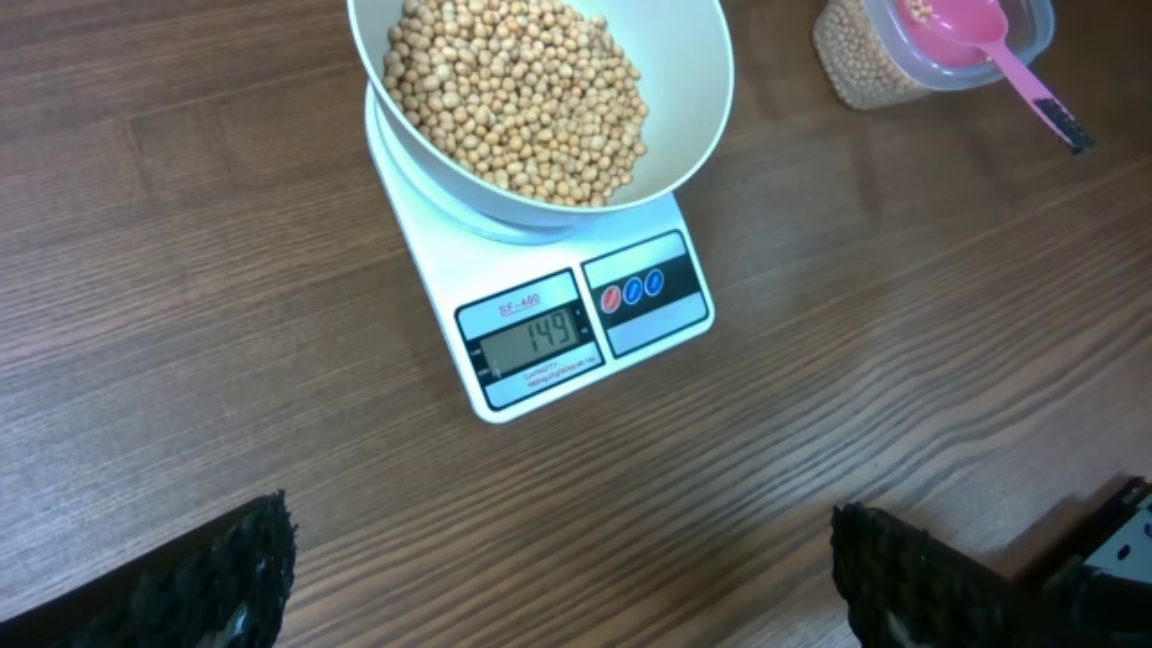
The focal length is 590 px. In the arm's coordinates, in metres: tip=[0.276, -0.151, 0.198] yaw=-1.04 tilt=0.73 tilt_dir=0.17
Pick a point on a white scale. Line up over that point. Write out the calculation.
White scale: pixel (562, 299)
Where the gripper would land: (448, 477)
Error right in the picture: about 0.054 m
Error up in the picture: about 0.091 m
Picture right, in the arm's axes = (cos(yaw), sin(yaw)) = (cos(-1.04), sin(-1.04)) = (0.506, -0.862)
Picture up, in the arm's axes = (-sin(yaw), cos(yaw)) = (0.862, 0.506)
Move = error right * picture right + error up * picture up = 0.054 * (0.506, -0.862) + 0.091 * (0.862, 0.506) = (0.106, -0.001) m
Goal = tip + move = (0.276, -0.151) + (0.106, -0.001) = (0.382, -0.152) m
Length of the move = sqrt(0.106^2 + (-0.001)^2) = 0.106 m
Lined up before moving (within 0.02 m)? 0.106 >= 0.02, so no
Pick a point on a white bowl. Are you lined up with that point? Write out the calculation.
White bowl: pixel (670, 33)
Where the gripper would land: (448, 477)
Error right in the picture: about 0.092 m
Error up in the picture: about 0.221 m
Picture right, in the arm's axes = (cos(yaw), sin(yaw)) = (cos(-1.04), sin(-1.04)) = (0.506, -0.862)
Picture up, in the arm's axes = (-sin(yaw), cos(yaw)) = (0.862, 0.506)
Move = error right * picture right + error up * picture up = 0.092 * (0.506, -0.862) + 0.221 * (0.862, 0.506) = (0.237, 0.033) m
Goal = tip + move = (0.276, -0.151) + (0.237, 0.033) = (0.513, -0.118) m
Length of the move = sqrt(0.237^2 + 0.033^2) = 0.239 m
Lined up (within 0.02 m)? 0.239 >= 0.02, so no
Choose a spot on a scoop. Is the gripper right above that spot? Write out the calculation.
Scoop: pixel (981, 35)
Where the gripper would land: (448, 477)
Error right in the picture: about 0.323 m
Error up in the picture: about 0.281 m
Picture right, in the arm's axes = (cos(yaw), sin(yaw)) = (cos(-1.04), sin(-1.04)) = (0.506, -0.862)
Picture up, in the arm's axes = (-sin(yaw), cos(yaw)) = (0.862, 0.506)
Move = error right * picture right + error up * picture up = 0.323 * (0.506, -0.862) + 0.281 * (0.862, 0.506) = (0.406, -0.136) m
Goal = tip + move = (0.276, -0.151) + (0.406, -0.136) = (0.682, -0.287) m
Length of the move = sqrt(0.406^2 + (-0.136)^2) = 0.428 m
Lined up (within 0.02 m)? 0.428 >= 0.02, so no
